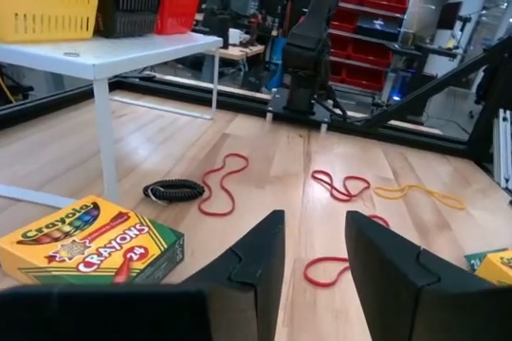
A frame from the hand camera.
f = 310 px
Query: By how much, and which way, is the box at (95, 244) off to the side of the gripper?
A: 0.145 m to the left
B: 0.145 m to the right
Result: A
Query: Which way is the black coil, left or right of the gripper jaws?
A: left
B: right
Result: A
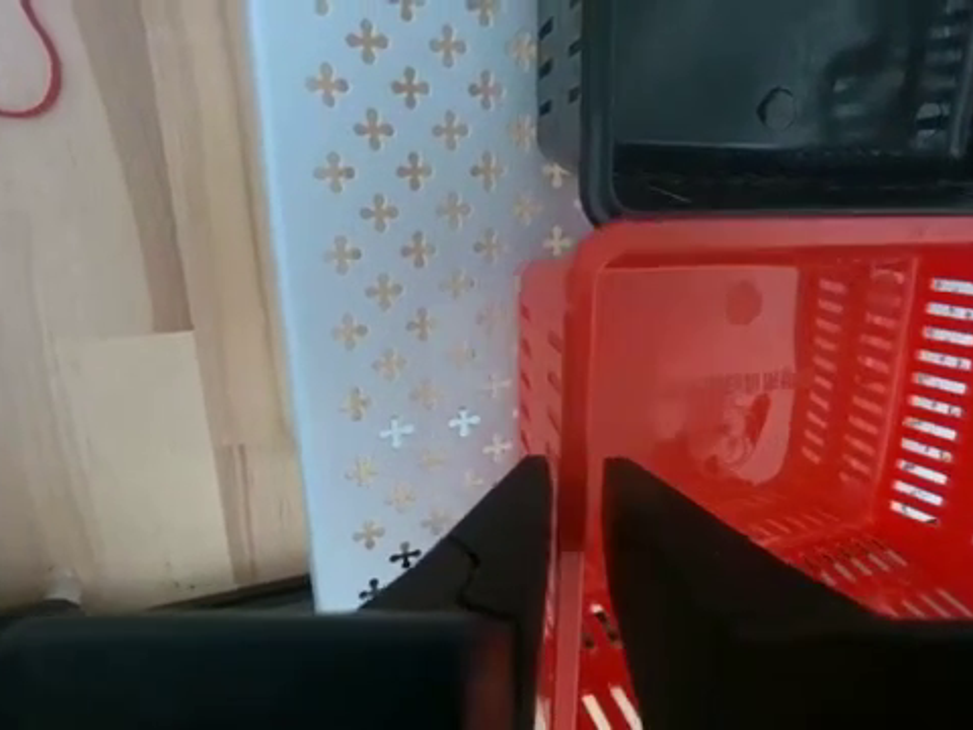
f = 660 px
Query: By how much, and which way, is the red basket at (874, 376) off to the side of the gripper?
A: 0.094 m to the left
B: 0.094 m to the right
Result: B
Query: Which way is the black basket at (728, 104), left or right of the gripper jaws?
A: right
B: left
Result: A
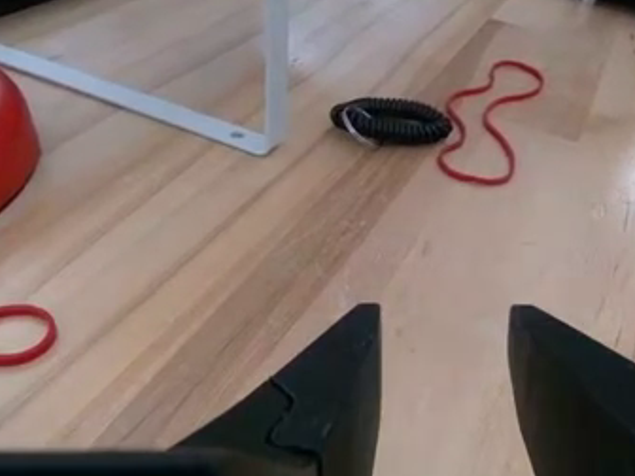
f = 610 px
Query: By how much, and which way, is the white stand at (142, 102) off to the side of the gripper?
A: 0.135 m to the right
B: 0.135 m to the left
Result: B
